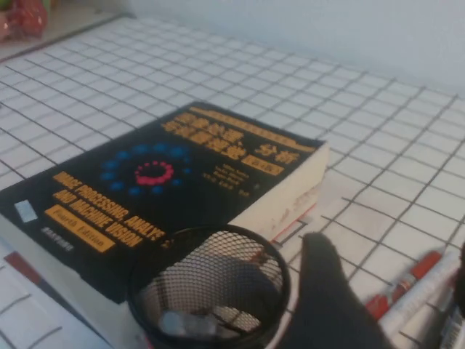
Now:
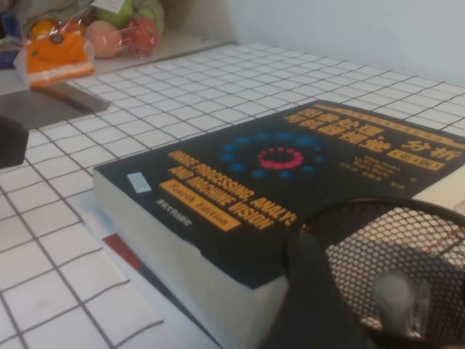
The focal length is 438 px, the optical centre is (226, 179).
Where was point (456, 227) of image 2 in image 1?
[258, 244]
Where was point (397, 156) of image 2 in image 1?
[249, 163]
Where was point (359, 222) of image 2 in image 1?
[195, 244]
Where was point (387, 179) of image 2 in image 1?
[237, 187]
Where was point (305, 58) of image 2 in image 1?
[196, 36]
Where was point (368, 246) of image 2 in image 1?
[204, 258]
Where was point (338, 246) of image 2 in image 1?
[182, 261]
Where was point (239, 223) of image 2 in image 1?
[113, 243]
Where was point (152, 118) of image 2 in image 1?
[45, 119]
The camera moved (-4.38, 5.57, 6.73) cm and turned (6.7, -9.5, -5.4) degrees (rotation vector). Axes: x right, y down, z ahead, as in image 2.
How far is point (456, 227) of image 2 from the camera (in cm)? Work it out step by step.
In image 1: (258, 244)
Lens distortion: small
Without the rotation = (258, 244) rotated by (-6.7, 9.5, 5.4) degrees = (325, 306)
Parallax in x = 325 - 456 = -131 px
Pixels from centre = 325 - 226 = 99 px
Depth = (focal length * move right - pixels from centre * move ahead) / parallax = (438 * (-4.38) - 99 * 6.73) / (-131) = (-1918.44 - 666.27) / (-131) = -2584.71 / (-131) = 19.7 cm
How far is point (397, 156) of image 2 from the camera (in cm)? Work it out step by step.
In image 1: (249, 163)
Lens distortion: small
Without the rotation = (249, 163) rotated by (-6.7, 9.5, 5.4) degrees = (322, 220)
Parallax in x = 322 - 397 = -75 px
Pixels from centre = 322 - 226 = 96 px
Depth = (focal length * move right - pixels from centre * move ahead) / parallax = (438 * (-4.38) - 96 * 6.73) / (-75) = (-1918.44 - 646.08) / (-75) = -2564.52 / (-75) = 34.2 cm
